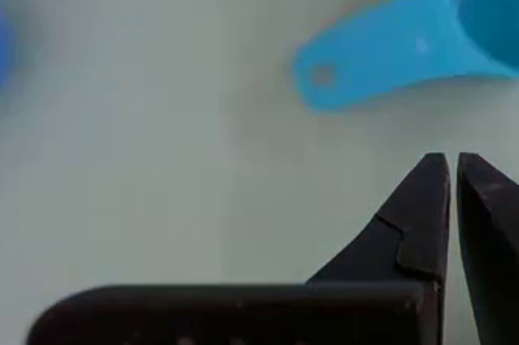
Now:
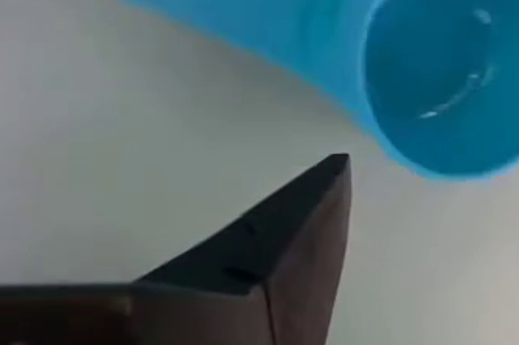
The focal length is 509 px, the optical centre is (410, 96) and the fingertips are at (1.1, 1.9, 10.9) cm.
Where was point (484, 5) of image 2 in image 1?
out of view
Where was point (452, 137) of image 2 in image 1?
out of view
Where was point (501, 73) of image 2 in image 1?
out of view
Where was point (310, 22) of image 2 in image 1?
[428, 47]
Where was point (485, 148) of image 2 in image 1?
out of view
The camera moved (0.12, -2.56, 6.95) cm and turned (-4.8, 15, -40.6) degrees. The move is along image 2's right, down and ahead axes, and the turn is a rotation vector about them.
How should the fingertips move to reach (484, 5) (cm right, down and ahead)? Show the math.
Match in image 1: out of view, so can't triangulate
Depth ≈ 17.1 cm
Right of the camera = (x - centre x) · depth / focal length = (484 - 410) · 17.1 / 509 = 2.5 cm
Down from the camera = (y - centre y) · depth / focal length = (5 - 96) · 17.1 / 509 = -3.1 cm
From the fingertips = (right, down, depth) - fingertips = (2.5, -3.1, 17.1) - (1.1, 1.9, 10.9) = (1.4, -5.0, 6.2) cm
Between the fingers? no
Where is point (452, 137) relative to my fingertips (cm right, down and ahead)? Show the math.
Match in image 1: out of view, so can't triangulate
Depth ≈ 16.6 cm
Right of the camera = (x - centre x) · depth / focal length = (452 - 410) · 16.6 / 509 = 1.4 cm
Down from the camera = (y - centre y) · depth / focal length = (137 - 96) · 16.6 / 509 = 1.3 cm
From the fingertips = (right, down, depth) - fingertips = (1.4, 1.3, 16.6) - (1.1, 1.9, 10.9) = (0.3, -0.6, 5.7) cm
Between the fingers? no
